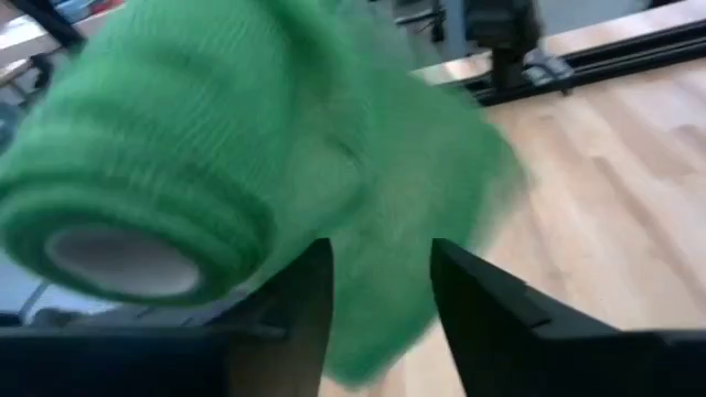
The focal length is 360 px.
[request] Seen from my wrist camera, is the green fabric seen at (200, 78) above or below my line, and how far?
[1] down by 5.3 cm
[2] up by 5.3 cm
[reply] [2]
[request] Tell me the sideways offset of the green fabric relative to the end effector.
[1] right by 4.3 cm
[2] left by 4.3 cm
[reply] [2]
